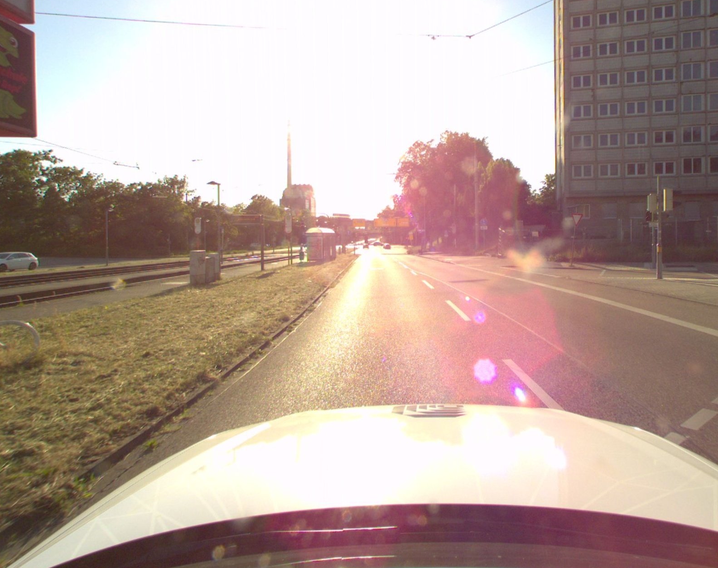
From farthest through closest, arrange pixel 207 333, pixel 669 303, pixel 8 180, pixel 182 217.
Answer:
pixel 182 217, pixel 8 180, pixel 669 303, pixel 207 333

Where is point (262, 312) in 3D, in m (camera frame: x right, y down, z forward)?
(-1.98, 0.56, 9.90)

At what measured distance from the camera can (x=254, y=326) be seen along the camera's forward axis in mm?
8247

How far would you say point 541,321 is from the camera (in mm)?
7612

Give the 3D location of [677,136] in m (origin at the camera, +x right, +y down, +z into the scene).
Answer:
(27.63, -12.52, 33.59)

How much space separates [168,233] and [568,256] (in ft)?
241

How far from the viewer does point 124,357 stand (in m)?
6.57

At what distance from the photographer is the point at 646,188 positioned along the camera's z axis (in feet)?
114

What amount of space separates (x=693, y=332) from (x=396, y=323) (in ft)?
16.0

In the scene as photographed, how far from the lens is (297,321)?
9100 mm

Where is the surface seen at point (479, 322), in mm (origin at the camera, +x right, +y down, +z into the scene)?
(2204, 694, 7824)

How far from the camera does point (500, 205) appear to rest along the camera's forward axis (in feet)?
139

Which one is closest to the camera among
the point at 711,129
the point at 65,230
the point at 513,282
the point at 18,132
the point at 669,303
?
the point at 18,132

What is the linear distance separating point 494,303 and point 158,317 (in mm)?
7433

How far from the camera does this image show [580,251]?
24279 millimetres

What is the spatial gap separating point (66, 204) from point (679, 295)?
76.9 m

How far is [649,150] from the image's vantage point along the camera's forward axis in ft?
113

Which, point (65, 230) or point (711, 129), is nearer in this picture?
point (711, 129)

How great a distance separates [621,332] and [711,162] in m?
38.7

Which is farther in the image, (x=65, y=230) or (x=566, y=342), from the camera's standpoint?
(x=65, y=230)

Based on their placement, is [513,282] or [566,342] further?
[513,282]

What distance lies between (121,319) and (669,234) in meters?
28.7

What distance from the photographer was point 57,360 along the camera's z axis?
645 cm
